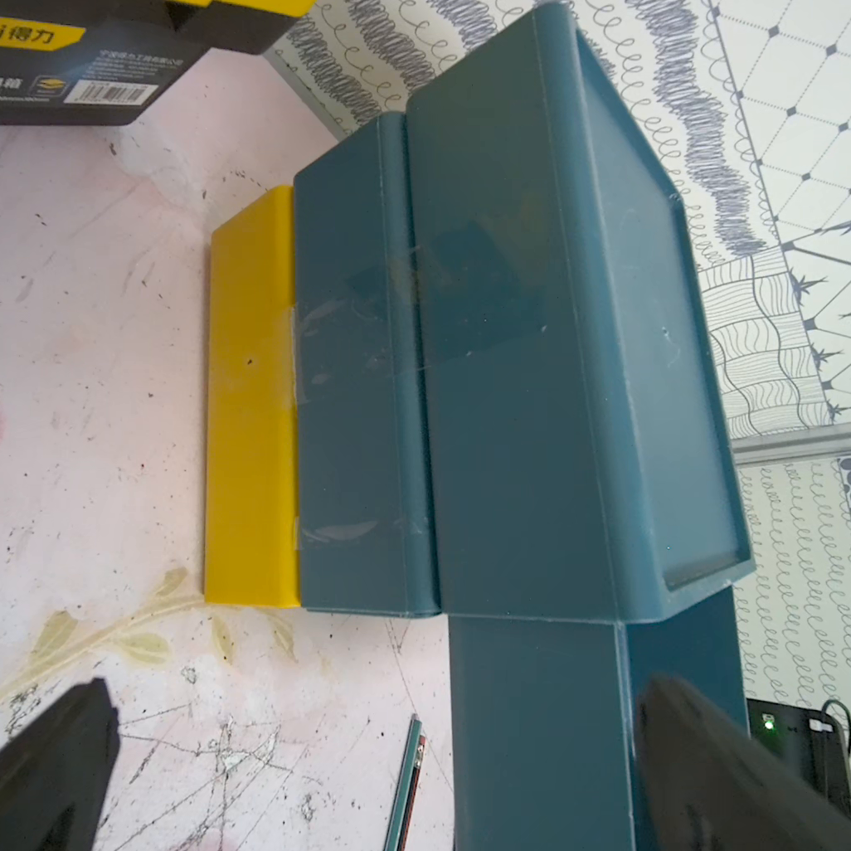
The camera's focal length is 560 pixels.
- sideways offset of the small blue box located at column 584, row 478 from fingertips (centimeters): 6.3 to the right
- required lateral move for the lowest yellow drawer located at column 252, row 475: left
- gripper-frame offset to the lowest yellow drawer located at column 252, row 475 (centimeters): 6.1 to the left, 6.7 down and 16.6 forward
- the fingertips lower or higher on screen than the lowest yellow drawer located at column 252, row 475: lower
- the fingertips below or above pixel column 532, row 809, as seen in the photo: above
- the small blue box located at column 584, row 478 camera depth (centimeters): 17.0
